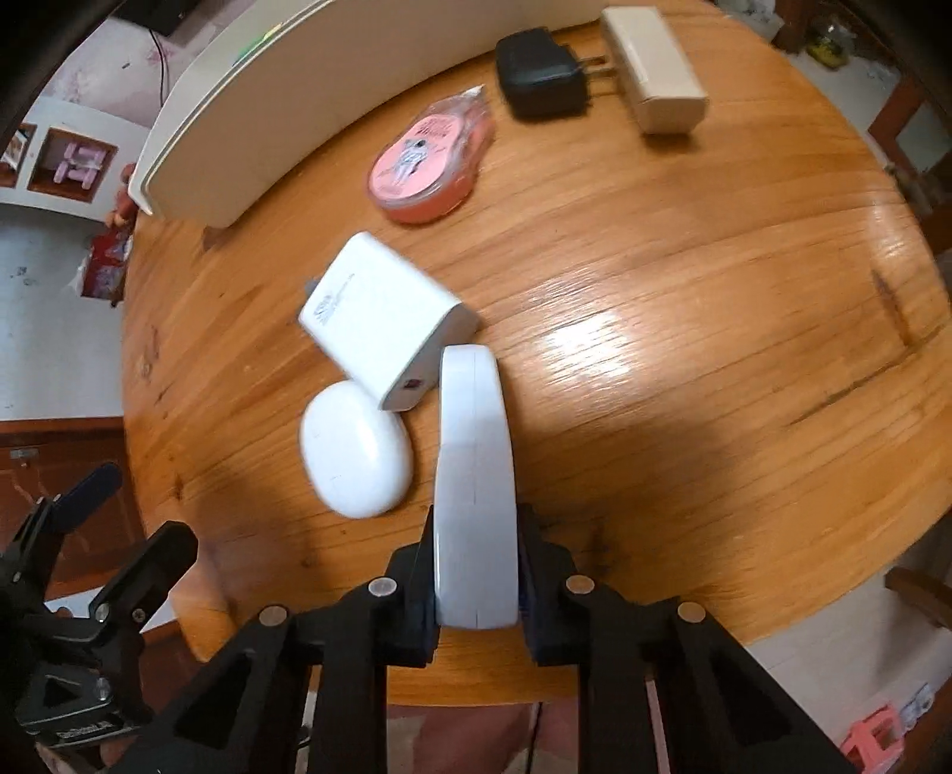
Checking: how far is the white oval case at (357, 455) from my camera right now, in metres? 0.126 metres
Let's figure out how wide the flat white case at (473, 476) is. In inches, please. 0.8 inches
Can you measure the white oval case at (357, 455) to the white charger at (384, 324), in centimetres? 4.7 centimetres
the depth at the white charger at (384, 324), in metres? 0.115 metres
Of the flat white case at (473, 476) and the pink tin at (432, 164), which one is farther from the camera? the pink tin
